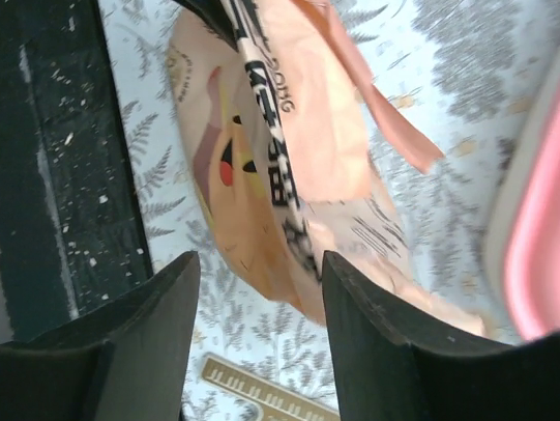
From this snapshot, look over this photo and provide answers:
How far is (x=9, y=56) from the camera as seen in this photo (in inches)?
12.87

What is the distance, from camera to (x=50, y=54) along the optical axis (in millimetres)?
329

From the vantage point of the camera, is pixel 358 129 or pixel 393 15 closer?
pixel 358 129

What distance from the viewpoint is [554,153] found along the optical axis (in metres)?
0.25

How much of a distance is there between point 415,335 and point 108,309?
0.07 m

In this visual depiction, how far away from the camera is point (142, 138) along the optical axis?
0.33 m

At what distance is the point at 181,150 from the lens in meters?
0.33

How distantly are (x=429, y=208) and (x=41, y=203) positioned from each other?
31.6 centimetres

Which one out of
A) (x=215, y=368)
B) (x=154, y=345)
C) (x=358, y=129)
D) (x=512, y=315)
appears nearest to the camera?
(x=154, y=345)

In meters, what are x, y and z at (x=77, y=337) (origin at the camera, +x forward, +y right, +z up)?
(0.070, -0.036, -0.022)

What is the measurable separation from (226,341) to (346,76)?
0.725ft

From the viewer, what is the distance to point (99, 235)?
326mm

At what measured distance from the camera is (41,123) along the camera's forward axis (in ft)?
1.07

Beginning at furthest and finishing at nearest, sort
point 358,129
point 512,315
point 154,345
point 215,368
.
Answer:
point 215,368 → point 512,315 → point 358,129 → point 154,345

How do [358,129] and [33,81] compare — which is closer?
[358,129]

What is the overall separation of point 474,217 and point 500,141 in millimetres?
66

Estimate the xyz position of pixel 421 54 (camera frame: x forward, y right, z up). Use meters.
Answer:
(0.338, 0.117, 0.129)

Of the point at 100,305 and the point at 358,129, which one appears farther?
the point at 100,305

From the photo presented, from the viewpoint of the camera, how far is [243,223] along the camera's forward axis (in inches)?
9.02

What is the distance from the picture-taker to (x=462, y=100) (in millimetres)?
337

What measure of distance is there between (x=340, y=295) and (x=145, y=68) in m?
0.29

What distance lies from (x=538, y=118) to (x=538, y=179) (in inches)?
2.27

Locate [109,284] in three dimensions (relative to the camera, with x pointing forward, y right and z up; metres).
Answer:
(0.325, -0.139, -0.060)
